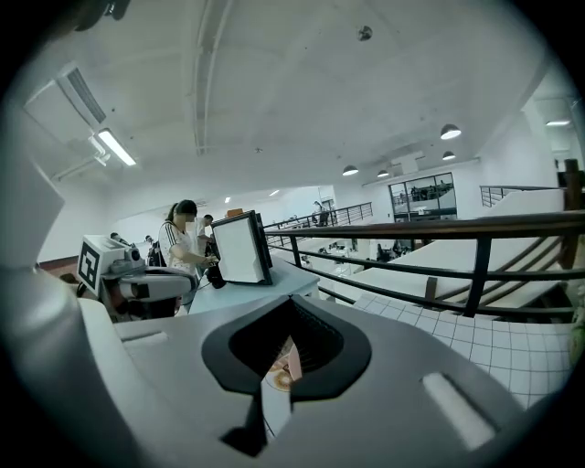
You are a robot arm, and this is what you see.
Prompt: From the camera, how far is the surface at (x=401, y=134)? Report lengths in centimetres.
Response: 346 cm.

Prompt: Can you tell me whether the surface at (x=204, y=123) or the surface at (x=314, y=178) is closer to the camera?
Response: The surface at (x=204, y=123).

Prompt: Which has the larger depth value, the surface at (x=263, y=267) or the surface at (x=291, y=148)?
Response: The surface at (x=291, y=148).

